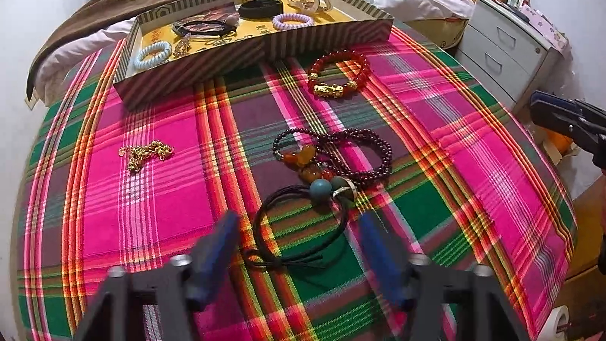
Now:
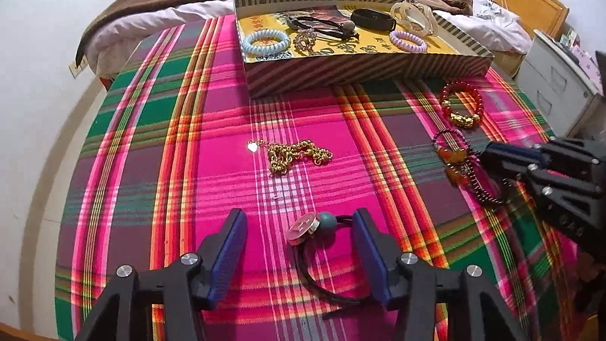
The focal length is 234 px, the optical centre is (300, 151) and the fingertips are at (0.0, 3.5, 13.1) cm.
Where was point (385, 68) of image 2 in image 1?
[243, 54]
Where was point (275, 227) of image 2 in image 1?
[127, 215]
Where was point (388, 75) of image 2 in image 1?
[251, 60]
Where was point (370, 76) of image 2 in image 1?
[231, 66]
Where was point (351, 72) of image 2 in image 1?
[206, 68]
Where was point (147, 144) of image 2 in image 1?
[62, 163]
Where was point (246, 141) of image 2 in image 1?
[118, 149]
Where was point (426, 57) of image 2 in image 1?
[290, 33]
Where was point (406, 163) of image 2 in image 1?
[244, 146]
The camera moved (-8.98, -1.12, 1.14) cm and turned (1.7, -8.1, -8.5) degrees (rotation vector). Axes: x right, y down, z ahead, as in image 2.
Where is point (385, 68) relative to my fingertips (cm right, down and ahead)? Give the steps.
Same point in image 1: (243, 54)
Lens distortion: too large to triangulate
Depth by eye ≈ 19.6 cm
Right of the camera ≈ 7.8 cm
Down from the camera ≈ -7.7 cm
From the fingertips = (right, down, depth) - fingertips = (7.8, -7.7, 19.6) - (0.0, 3.5, 13.1) = (7.8, -11.2, 6.5) cm
Would the fingertips close on that exact spot? no
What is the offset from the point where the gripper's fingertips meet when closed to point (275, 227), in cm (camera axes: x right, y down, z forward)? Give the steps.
Same point in image 1: (127, 215)
Lens distortion: too large to triangulate
Depth by eye ≈ 12.4 cm
Right of the camera ≈ -1.4 cm
Down from the camera ≈ 4.2 cm
From the fingertips = (right, down, depth) - fingertips = (-1.4, 4.2, 12.4) - (0.0, 3.5, 13.1) = (-1.4, 0.7, -0.7) cm
Would the fingertips close on that exact spot? yes
